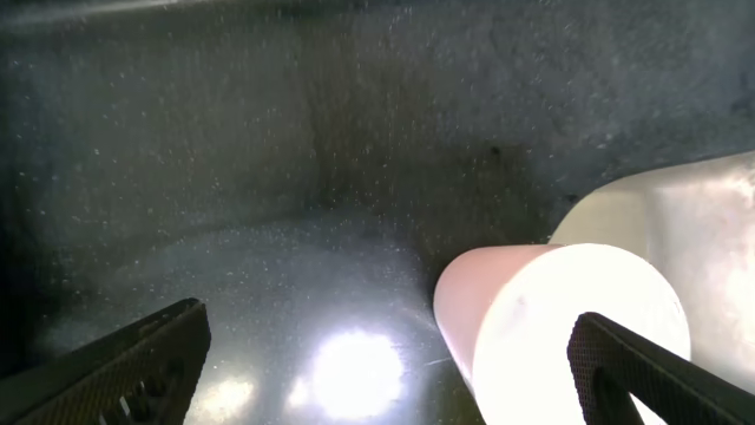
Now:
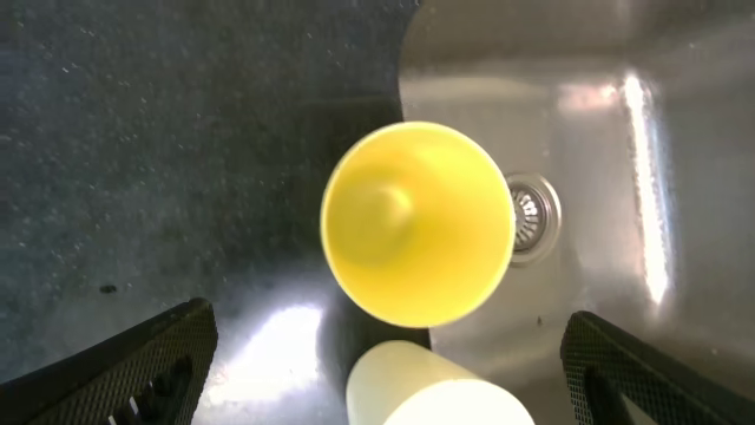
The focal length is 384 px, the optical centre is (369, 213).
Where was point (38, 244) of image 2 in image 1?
out of view
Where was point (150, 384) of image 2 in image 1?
on the gripper
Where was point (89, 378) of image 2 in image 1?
on the gripper
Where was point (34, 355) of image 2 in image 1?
out of view
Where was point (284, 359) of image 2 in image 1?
out of view
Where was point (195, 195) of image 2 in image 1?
out of view
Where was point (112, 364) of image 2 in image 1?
on the gripper
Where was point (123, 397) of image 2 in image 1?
on the gripper
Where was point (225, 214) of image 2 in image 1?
out of view
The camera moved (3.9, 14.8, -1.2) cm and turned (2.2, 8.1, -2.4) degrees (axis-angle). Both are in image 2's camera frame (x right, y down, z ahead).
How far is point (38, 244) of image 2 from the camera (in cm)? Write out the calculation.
Same point in image 1: out of view, so can't triangulate
Estimated depth ≈ 17.7 cm
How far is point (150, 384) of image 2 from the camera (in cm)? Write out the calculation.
Same point in image 1: it moves with the camera, so can't triangulate
Estimated depth ≈ 7.1 cm
